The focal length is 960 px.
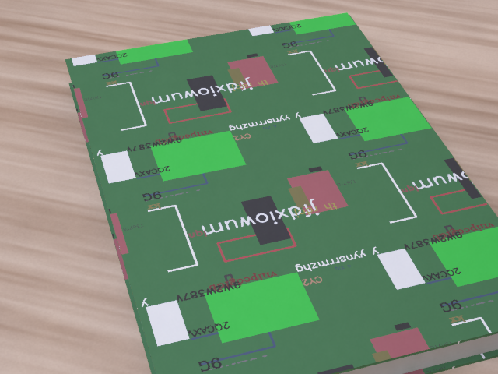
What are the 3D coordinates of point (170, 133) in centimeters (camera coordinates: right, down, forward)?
(-2.9, -2.0, 35.5)

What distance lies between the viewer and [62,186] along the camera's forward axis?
352 mm

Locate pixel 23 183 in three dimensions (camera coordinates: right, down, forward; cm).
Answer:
(-8.3, -0.1, 35.3)

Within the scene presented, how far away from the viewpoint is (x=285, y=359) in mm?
276

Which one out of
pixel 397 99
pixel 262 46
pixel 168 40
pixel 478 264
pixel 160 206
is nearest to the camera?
pixel 478 264

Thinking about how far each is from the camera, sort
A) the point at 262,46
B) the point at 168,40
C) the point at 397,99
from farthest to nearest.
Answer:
1. the point at 168,40
2. the point at 262,46
3. the point at 397,99

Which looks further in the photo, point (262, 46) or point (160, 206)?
point (262, 46)

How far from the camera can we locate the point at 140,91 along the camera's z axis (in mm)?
375

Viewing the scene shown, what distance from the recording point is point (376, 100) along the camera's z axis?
1.214ft

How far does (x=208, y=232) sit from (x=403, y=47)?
6.03 inches

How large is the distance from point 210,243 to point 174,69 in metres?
0.10

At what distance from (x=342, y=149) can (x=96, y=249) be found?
3.74 inches

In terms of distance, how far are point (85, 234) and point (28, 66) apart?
0.358 feet

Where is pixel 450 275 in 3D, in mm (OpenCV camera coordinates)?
(63, 28, 300)

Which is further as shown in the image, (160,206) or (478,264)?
(160,206)

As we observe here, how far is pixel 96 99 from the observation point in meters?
0.37

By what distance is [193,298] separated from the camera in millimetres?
293

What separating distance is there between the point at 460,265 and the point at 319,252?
0.04m

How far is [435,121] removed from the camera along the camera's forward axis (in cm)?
38.1

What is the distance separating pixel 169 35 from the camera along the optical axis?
428 millimetres

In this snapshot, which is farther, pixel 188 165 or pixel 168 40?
pixel 168 40

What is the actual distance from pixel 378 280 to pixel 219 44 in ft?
0.47

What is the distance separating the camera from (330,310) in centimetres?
29.0
